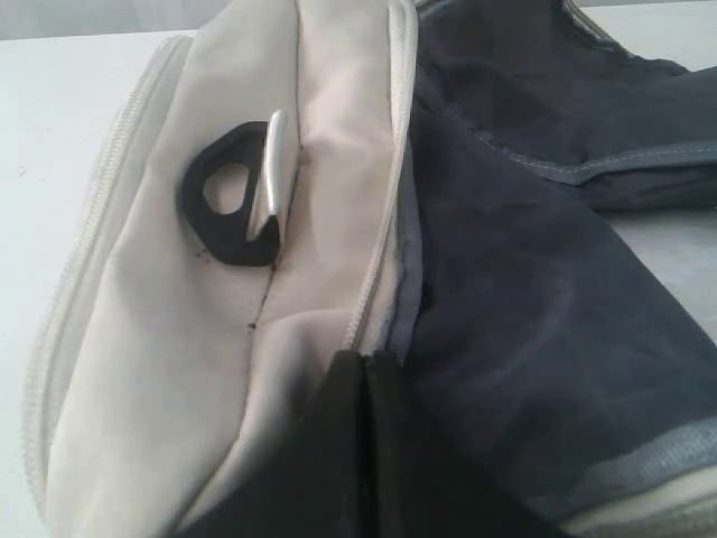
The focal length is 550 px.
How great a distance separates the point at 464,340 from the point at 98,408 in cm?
9.7

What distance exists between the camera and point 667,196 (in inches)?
10.05

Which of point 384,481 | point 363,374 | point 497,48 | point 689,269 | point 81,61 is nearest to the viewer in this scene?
point 384,481

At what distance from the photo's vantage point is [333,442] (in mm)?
80

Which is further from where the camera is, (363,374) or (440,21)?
(440,21)

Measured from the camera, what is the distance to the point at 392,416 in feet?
0.289

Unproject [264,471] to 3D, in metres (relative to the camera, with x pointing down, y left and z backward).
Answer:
(0.030, 0.012, -0.073)

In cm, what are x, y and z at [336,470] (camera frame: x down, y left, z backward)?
(3.0, 0.3, -7.3)

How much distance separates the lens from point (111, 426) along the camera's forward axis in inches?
4.18

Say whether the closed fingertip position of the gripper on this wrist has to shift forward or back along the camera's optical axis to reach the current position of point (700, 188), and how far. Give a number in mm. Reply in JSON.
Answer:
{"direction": "forward", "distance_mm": 131}

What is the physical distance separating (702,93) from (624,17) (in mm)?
295

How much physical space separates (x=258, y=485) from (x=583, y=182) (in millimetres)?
237

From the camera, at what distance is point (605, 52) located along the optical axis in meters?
0.397

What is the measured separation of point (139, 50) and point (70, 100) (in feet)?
0.379

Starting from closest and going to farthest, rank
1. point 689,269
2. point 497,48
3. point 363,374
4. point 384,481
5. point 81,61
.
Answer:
point 384,481 < point 363,374 < point 689,269 < point 497,48 < point 81,61

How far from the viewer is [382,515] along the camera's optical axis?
0.063 metres

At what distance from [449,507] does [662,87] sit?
33.5 cm

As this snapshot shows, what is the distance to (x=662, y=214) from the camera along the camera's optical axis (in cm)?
25.9

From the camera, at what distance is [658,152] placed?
257 mm

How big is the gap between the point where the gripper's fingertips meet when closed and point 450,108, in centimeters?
18.1

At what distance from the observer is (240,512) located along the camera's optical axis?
0.063 meters

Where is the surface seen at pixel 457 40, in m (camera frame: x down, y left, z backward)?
(-0.101, -0.050, -0.276)

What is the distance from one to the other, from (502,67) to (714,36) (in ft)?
1.035

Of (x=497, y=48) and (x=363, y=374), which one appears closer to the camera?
(x=363, y=374)

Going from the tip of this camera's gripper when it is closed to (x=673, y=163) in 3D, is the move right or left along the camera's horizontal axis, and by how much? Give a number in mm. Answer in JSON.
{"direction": "right", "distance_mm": 141}

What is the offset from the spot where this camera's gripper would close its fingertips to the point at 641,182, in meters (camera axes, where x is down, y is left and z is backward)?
(-0.060, -0.130, -0.137)

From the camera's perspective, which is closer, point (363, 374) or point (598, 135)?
point (363, 374)
